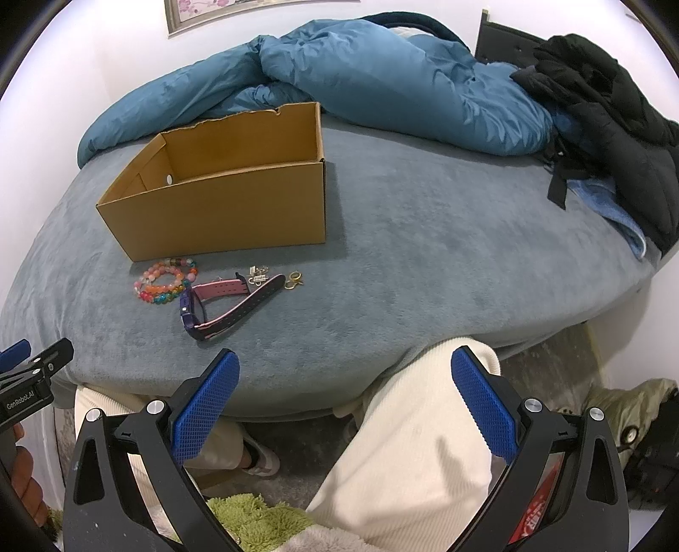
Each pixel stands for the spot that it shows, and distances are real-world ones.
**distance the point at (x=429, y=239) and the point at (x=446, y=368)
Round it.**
17 cm

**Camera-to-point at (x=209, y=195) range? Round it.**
23 cm

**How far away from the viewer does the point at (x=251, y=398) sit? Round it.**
23 cm

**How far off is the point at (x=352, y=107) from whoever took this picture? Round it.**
48 cm

